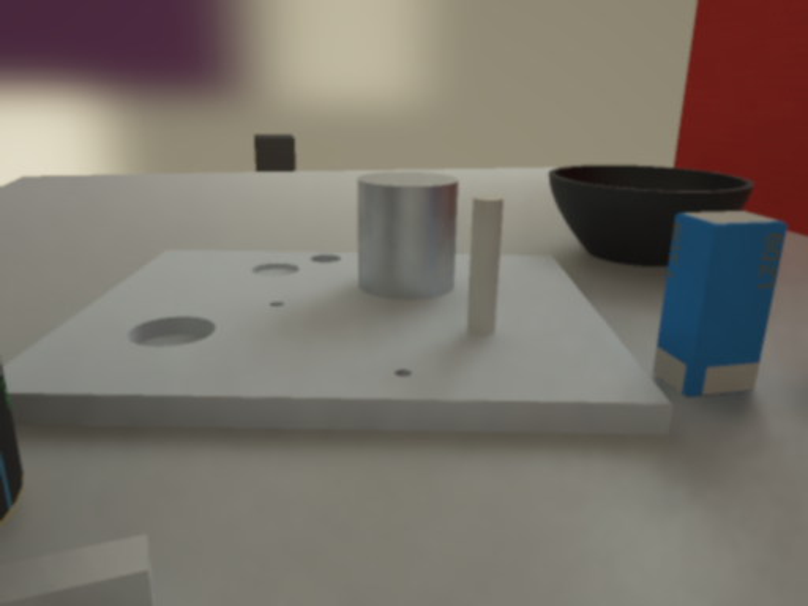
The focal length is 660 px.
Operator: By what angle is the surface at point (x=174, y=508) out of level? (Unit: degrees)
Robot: 0
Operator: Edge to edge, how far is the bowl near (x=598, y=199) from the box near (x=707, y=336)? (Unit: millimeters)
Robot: 118
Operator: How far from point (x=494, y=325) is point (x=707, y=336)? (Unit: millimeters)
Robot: 73
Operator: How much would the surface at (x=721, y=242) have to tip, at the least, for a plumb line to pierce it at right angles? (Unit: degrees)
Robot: 89
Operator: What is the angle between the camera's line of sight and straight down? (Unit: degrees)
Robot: 71
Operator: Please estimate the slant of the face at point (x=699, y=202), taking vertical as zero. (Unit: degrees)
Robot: 14
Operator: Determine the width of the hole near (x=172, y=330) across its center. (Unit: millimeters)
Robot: 32
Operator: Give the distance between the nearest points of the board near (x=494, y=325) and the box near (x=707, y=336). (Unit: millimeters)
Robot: 11
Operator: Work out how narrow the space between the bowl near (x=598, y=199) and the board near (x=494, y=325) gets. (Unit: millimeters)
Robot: 34
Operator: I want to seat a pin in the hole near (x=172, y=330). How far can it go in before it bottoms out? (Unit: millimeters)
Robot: 7
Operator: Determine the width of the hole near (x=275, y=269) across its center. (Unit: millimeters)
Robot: 24
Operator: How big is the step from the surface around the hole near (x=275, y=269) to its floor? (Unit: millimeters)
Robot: 3
